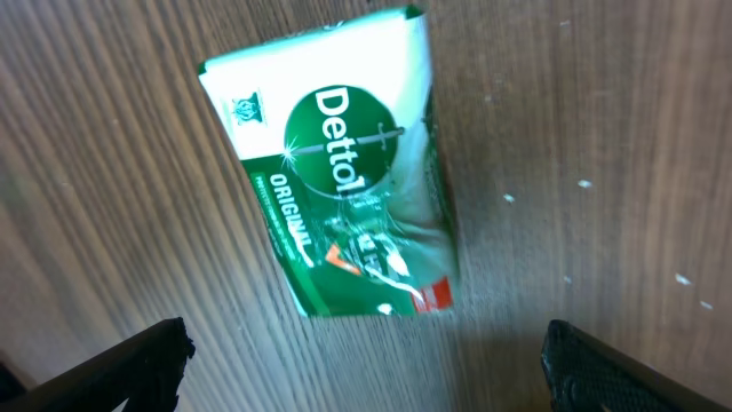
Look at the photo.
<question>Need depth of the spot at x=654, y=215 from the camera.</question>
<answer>The spot at x=654, y=215 sits about 0.115 m away.</answer>
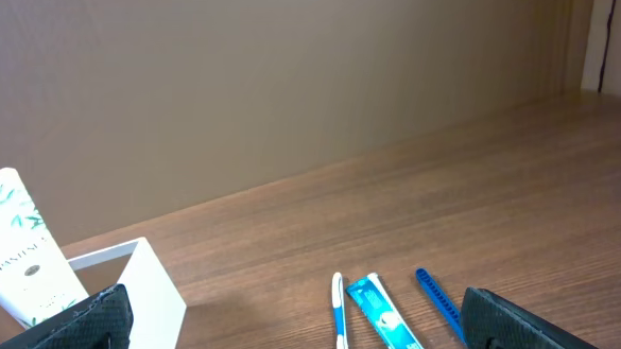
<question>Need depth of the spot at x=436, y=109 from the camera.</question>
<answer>The spot at x=436, y=109 sits about 0.613 m away.</answer>
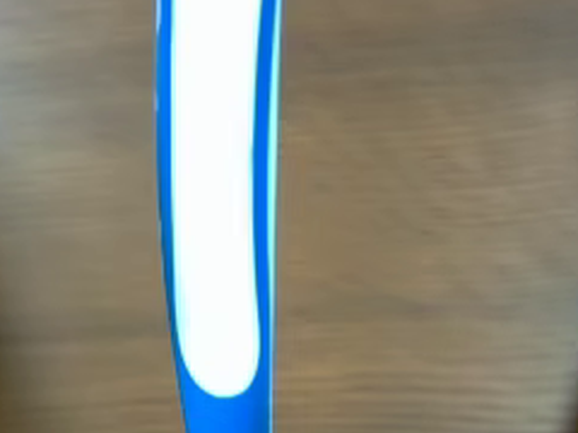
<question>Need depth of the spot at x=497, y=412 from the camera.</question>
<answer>The spot at x=497, y=412 sits about 0.188 m away.</answer>
